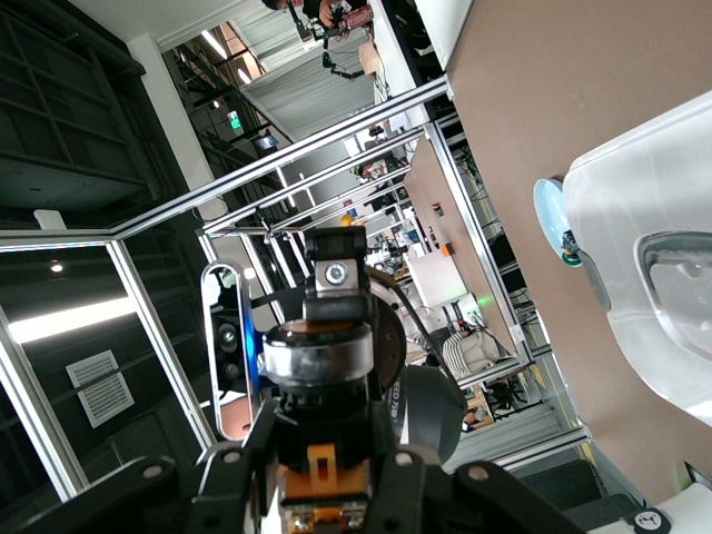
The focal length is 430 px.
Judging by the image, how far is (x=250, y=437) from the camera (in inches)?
5.16

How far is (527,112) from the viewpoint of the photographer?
802 mm

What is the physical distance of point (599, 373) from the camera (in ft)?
3.275

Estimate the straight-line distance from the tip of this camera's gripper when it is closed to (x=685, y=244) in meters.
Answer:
0.251

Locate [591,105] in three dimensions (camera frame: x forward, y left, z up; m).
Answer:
(0.589, -0.321, 0.226)

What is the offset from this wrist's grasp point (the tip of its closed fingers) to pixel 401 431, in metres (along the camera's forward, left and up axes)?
(0.086, -0.035, -0.034)

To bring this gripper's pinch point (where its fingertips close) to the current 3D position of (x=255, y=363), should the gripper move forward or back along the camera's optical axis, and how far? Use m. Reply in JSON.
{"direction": "forward", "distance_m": 0.063}

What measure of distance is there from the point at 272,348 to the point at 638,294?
0.333 m

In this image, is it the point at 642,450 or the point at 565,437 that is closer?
the point at 642,450

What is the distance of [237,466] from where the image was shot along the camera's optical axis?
11.3cm

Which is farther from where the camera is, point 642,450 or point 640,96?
point 642,450

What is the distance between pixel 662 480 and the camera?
88.5cm

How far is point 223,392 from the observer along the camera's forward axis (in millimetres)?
231

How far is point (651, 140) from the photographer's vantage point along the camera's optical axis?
0.858 feet

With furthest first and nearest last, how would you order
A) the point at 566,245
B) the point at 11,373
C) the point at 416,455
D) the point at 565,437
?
the point at 565,437 → the point at 11,373 → the point at 566,245 → the point at 416,455

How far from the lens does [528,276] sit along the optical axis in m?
1.243

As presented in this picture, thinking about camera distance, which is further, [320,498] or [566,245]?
[566,245]

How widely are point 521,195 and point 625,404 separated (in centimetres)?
51.3

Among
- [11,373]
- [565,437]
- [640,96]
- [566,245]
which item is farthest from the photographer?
[565,437]

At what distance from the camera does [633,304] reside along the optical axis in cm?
36.2

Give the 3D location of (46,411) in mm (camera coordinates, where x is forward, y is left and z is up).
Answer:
(943, 692, -315)

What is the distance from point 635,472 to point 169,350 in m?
1.376

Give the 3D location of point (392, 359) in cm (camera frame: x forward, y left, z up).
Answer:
(23.9, -1.8, -5.0)

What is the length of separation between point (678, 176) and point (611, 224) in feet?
0.329

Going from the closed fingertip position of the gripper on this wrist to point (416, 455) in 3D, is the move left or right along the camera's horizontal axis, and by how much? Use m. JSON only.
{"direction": "right", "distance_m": 0.027}

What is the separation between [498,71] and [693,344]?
2.337 ft

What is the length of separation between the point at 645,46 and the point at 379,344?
453mm
